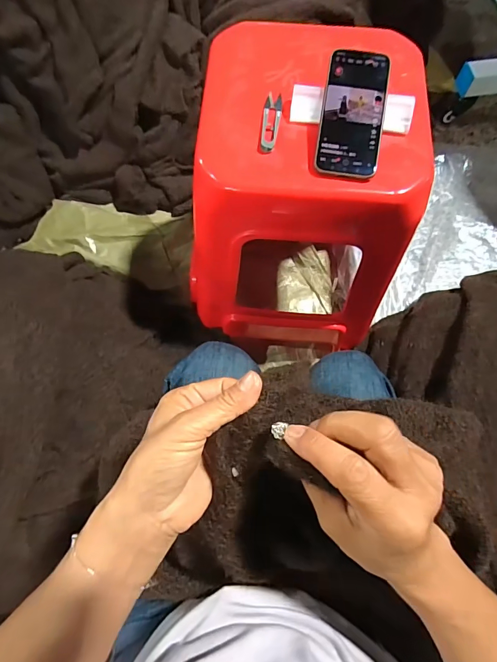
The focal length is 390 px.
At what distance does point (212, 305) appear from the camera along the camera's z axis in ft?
2.49

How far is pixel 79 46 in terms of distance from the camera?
849 millimetres

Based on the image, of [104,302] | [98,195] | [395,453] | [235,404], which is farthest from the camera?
[98,195]

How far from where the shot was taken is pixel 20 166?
3.149ft

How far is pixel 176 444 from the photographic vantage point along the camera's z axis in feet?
0.80

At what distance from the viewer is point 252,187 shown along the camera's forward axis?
1.623 feet

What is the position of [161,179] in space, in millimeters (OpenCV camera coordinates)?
(-227, -394, 1010)

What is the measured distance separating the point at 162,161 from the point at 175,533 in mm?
969

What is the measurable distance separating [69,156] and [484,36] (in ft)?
4.63

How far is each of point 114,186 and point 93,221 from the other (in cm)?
11.1

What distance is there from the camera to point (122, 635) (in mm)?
434

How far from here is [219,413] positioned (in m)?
0.26

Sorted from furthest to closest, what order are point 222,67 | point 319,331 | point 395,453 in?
point 319,331 > point 222,67 > point 395,453

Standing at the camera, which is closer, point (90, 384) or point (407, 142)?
point (407, 142)

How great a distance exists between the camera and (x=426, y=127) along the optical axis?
511 mm

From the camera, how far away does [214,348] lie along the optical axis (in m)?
0.50

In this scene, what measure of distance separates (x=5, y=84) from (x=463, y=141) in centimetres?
125.1

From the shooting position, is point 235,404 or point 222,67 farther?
point 222,67

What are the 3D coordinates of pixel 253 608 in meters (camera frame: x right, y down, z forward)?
(0.005, 0.251, 0.350)

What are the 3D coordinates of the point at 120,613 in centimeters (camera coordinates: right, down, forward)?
(-8.7, 19.2, 26.4)

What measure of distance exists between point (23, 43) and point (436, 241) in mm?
1097

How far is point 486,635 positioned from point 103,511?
26.4cm
